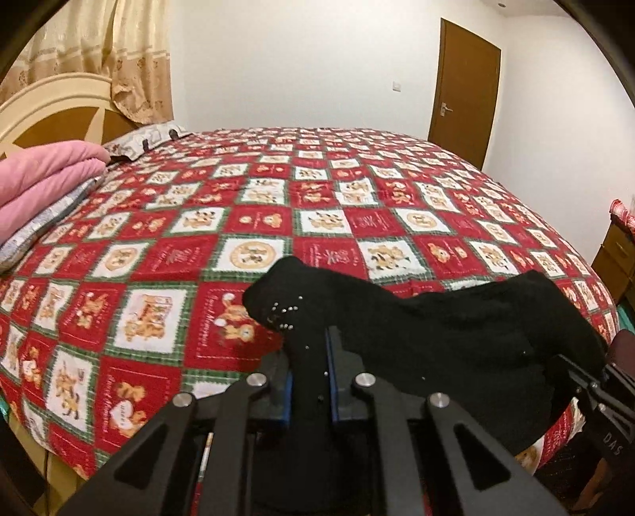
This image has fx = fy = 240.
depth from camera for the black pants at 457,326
165 mm
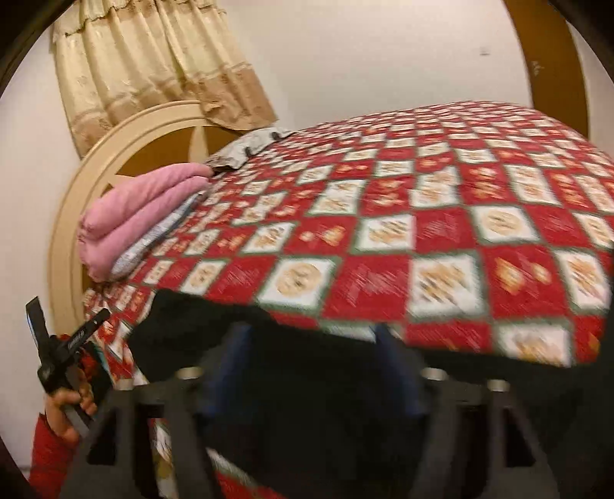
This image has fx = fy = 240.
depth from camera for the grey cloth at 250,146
1129 mm
